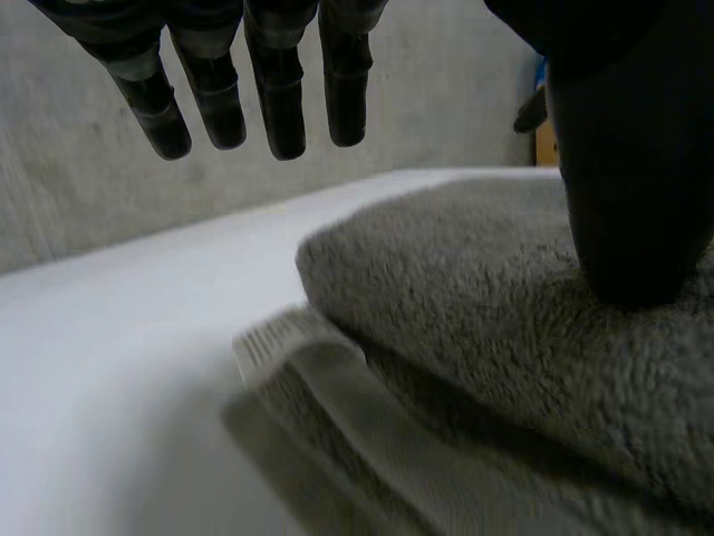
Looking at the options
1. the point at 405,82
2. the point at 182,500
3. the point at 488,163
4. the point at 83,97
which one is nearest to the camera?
the point at 182,500

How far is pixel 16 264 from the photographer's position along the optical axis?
52.3 cm

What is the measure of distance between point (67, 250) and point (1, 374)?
32.6 centimetres

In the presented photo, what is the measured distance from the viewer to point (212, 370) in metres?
0.250

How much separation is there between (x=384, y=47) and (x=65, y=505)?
88.3 cm

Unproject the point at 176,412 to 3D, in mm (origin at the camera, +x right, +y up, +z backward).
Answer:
(-89, -69, -215)

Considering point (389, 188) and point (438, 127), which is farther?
point (438, 127)

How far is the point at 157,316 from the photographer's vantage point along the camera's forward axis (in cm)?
33.7

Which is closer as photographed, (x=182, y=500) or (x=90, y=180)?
(x=182, y=500)

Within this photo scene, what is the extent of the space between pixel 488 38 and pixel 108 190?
93.4cm

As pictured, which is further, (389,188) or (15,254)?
(389,188)

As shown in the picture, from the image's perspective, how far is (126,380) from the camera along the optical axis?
0.828ft

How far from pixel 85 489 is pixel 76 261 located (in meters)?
0.438

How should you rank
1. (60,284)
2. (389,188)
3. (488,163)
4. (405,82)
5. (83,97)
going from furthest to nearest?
(488,163) → (405,82) → (389,188) → (83,97) → (60,284)

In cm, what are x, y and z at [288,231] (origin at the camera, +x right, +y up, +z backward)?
(-8.8, 5.0, -55.3)

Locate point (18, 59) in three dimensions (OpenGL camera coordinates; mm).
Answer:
(-387, 242, -495)

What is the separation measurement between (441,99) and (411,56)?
0.422ft

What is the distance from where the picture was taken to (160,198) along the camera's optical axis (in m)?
0.622

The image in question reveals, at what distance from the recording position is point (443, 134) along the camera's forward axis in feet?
3.337

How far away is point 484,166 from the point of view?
3.774 ft

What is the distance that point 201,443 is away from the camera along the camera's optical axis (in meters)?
0.187

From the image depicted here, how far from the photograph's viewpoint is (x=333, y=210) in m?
0.638
